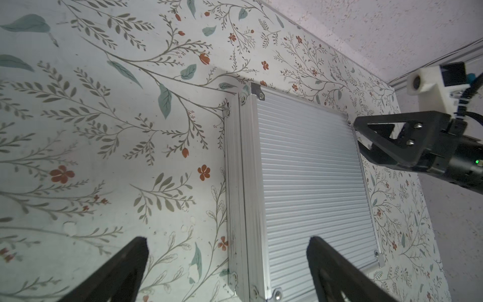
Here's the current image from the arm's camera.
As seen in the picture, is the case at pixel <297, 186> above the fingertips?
Yes
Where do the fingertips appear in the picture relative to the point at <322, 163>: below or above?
Below
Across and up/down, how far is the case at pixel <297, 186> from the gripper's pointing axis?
Right 7.2cm and down 2.9cm
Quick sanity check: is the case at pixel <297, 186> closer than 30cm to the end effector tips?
Yes
